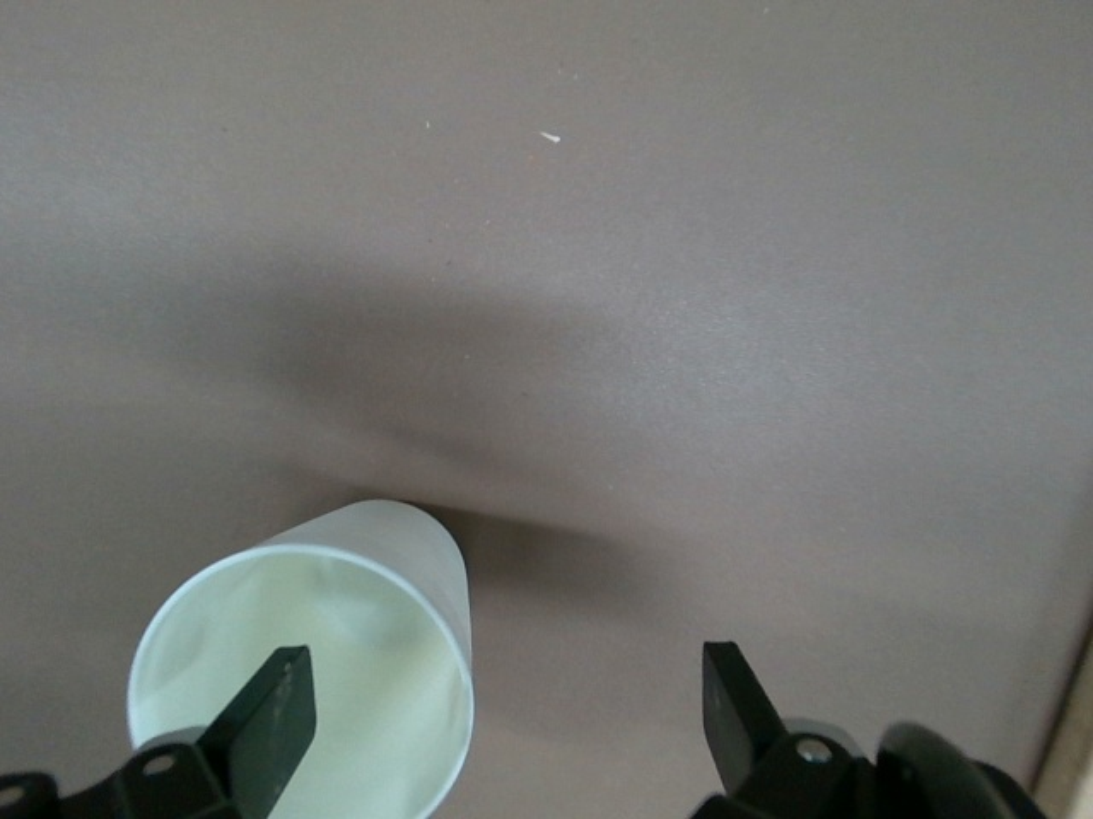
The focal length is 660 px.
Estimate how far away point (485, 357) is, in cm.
21.6
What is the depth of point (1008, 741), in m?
0.232
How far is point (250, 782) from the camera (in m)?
0.117
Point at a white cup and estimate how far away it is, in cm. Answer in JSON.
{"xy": [362, 584], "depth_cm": 22.3}
